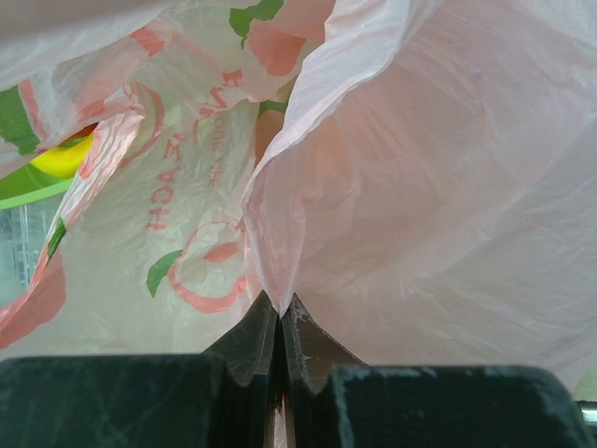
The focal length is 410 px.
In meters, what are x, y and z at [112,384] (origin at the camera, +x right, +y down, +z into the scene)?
(-0.015, 0.013, 0.031)

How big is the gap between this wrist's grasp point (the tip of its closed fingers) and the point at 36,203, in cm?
41.5

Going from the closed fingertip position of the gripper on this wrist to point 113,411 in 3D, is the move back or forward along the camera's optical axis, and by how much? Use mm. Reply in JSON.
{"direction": "back", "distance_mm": 118}

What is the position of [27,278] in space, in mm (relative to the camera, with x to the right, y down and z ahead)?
(-320, 64, 463)

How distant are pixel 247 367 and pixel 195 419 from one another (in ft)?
0.156

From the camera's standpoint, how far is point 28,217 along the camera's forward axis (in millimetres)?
450

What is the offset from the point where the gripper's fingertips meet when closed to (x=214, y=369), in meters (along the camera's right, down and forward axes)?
(0.000, -0.016, -0.115)

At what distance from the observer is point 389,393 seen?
0.032 m

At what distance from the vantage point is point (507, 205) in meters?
0.196

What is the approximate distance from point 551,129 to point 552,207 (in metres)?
0.037

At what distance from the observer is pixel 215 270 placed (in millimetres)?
253

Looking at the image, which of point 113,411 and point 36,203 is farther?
point 36,203

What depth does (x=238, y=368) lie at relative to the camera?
7.4 cm

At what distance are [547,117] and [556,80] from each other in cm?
1.7

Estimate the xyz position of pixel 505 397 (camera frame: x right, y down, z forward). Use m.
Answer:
(0.016, 0.014, 0.032)

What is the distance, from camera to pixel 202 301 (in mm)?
250

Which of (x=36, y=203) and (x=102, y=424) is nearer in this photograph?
(x=102, y=424)

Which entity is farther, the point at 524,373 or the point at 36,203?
the point at 36,203

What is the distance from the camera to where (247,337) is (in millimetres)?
93

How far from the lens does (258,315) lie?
10.8 centimetres

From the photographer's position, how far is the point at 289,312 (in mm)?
113

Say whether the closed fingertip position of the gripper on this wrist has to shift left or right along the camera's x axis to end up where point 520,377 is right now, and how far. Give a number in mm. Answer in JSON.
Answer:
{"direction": "right", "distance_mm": 25}

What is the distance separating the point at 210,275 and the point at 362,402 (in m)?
0.230

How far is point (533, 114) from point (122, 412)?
0.215 meters
